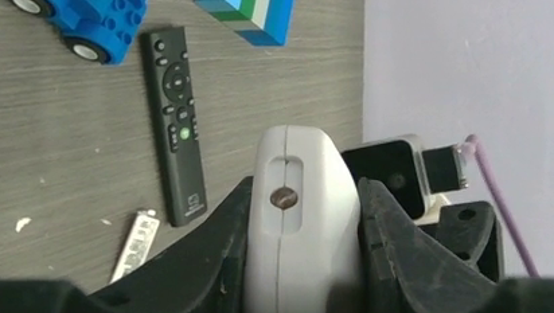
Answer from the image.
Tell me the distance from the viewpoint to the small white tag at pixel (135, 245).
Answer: 43.0cm
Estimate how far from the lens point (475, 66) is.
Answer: 72.4cm
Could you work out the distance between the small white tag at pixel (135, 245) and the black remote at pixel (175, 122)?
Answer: 9.3cm
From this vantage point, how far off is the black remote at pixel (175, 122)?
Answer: 44.4cm
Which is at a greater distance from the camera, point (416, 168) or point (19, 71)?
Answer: point (19, 71)
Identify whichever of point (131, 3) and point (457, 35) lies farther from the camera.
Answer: point (457, 35)
